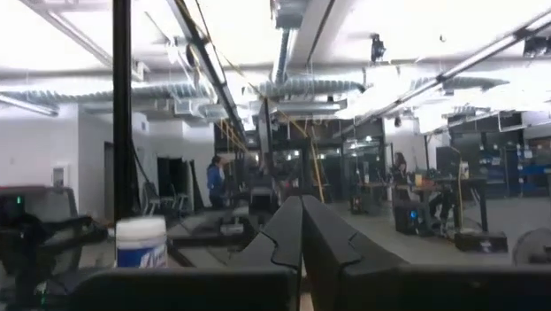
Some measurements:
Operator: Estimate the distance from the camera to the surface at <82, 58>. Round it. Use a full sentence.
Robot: The distance between the lens and the surface at <82, 58> is 4.0 m.
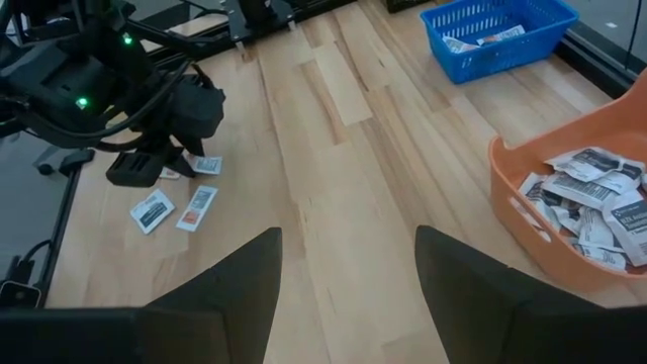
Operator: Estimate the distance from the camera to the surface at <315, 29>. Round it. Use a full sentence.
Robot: The distance between the lens and the surface at <315, 29> is 0.6 m.
